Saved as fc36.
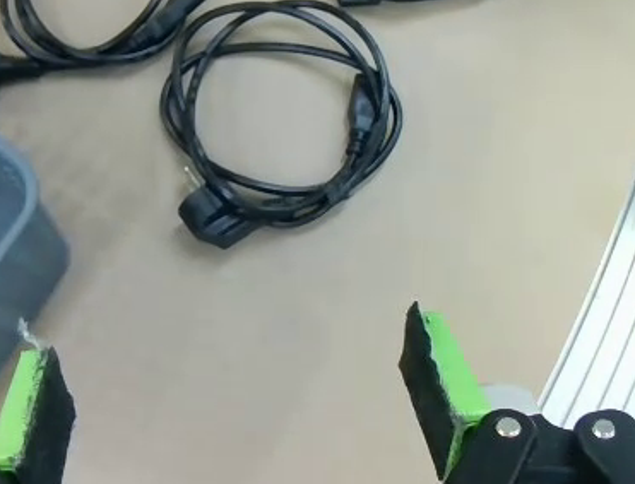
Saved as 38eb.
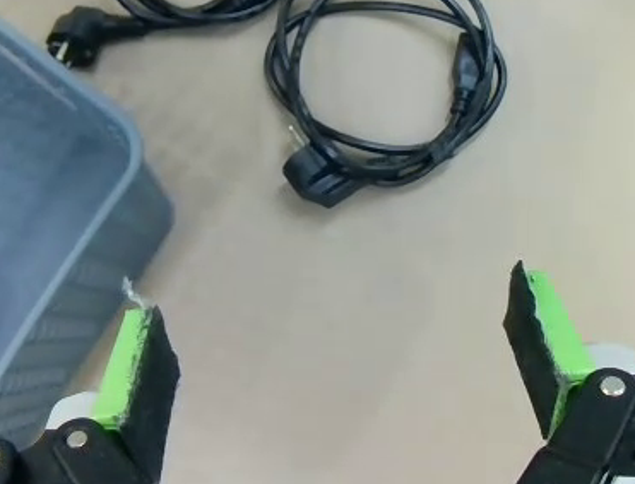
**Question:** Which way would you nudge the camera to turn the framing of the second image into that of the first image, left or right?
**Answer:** Right.

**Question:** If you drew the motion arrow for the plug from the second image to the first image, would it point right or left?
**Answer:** Left.

